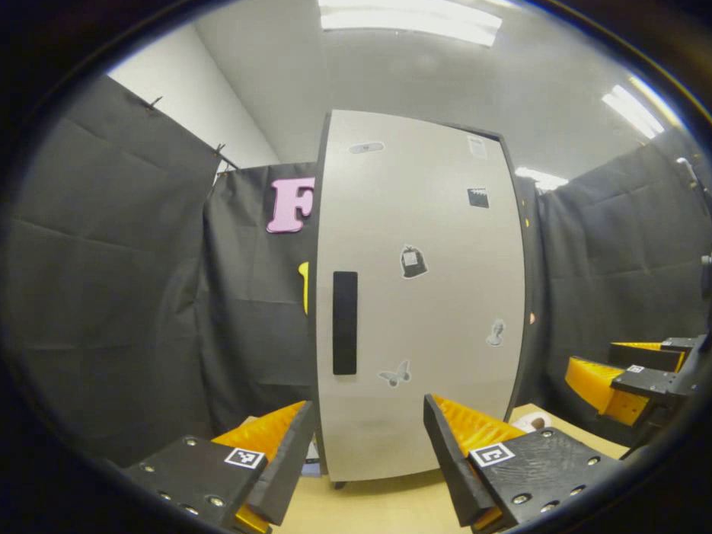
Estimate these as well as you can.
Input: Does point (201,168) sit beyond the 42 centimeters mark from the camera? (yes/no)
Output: Yes
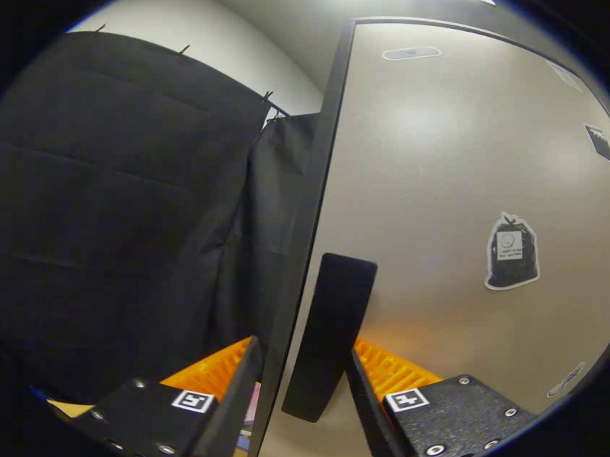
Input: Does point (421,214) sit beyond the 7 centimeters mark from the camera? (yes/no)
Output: Yes
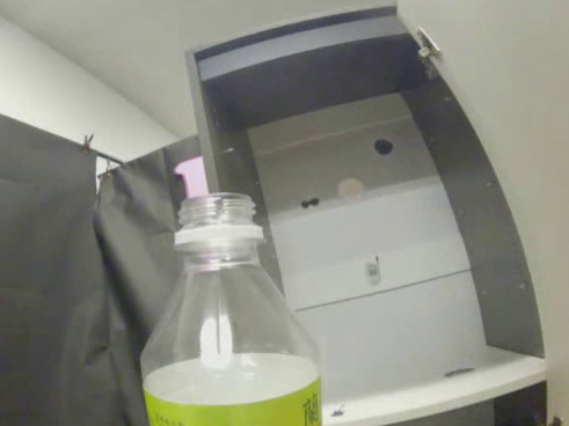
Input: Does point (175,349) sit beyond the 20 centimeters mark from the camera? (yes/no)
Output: No
